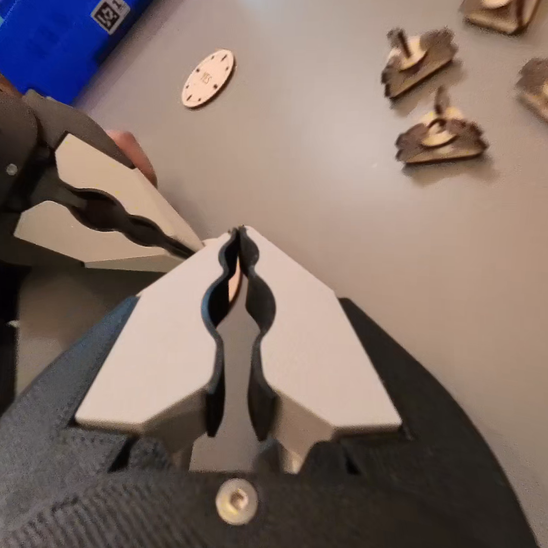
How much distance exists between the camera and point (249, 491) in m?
0.053

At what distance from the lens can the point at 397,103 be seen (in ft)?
0.563

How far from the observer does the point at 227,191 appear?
21.3 cm

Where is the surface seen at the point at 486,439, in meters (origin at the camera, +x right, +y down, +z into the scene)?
(0.063, 0.049, 0.114)

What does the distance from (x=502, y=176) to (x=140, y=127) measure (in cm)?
28.4

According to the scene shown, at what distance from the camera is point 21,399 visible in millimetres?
64

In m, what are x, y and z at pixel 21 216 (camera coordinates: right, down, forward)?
(-0.135, -0.031, 0.170)

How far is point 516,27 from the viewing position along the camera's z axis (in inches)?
5.83

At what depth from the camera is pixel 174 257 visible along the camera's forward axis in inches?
7.19

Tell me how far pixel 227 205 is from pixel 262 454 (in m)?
0.134

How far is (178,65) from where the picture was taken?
307 millimetres

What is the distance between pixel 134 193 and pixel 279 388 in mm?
147

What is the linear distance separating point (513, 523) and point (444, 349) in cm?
7.5

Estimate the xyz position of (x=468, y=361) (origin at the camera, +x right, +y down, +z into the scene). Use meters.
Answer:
(0.062, 0.028, 0.123)

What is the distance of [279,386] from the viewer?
0.237ft

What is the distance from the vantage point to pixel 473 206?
0.139 meters
